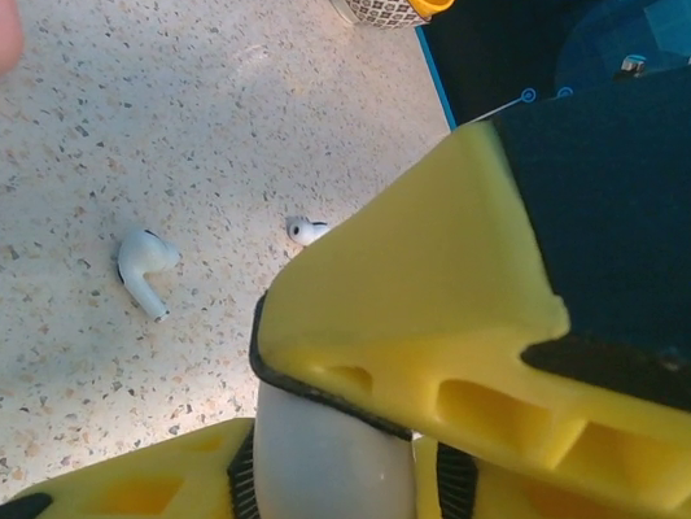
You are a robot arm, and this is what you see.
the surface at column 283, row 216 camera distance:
10.7 inches
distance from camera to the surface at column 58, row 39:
7.5 inches
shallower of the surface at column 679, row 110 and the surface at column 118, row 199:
The surface at column 679, row 110
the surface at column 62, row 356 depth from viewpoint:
6.1 inches
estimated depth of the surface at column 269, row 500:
2.4 inches
